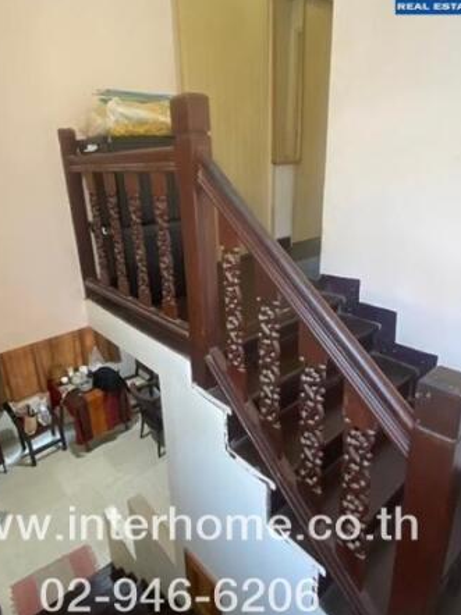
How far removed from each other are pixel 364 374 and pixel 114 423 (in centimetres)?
457

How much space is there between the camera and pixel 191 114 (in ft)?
3.98

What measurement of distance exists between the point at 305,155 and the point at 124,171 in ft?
6.61

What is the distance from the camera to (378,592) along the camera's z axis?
4.38 feet

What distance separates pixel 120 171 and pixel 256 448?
1.26 meters

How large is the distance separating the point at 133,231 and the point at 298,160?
1883mm

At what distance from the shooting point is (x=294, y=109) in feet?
9.96

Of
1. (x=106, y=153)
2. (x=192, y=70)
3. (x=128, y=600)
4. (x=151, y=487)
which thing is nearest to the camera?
(x=106, y=153)

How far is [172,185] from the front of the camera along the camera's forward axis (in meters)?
2.10

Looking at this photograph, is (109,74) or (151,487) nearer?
(109,74)

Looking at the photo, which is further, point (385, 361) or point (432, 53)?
point (385, 361)

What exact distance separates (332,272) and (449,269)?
619mm

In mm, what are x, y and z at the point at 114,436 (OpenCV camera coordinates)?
(-1481, 1626, 5008)

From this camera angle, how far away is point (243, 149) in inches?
112

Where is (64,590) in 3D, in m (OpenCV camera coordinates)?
(-1.40, 2.36, 3.32)

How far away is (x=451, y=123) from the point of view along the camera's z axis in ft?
5.49

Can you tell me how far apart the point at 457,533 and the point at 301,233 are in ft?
7.85

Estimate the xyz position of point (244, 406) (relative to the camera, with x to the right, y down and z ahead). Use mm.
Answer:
(45, 362, 1475)

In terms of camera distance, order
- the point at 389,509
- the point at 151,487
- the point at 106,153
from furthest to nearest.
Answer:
the point at 151,487 → the point at 106,153 → the point at 389,509

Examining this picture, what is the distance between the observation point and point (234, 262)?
4.34 ft

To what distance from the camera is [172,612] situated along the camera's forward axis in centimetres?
265

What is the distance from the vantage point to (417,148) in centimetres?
181
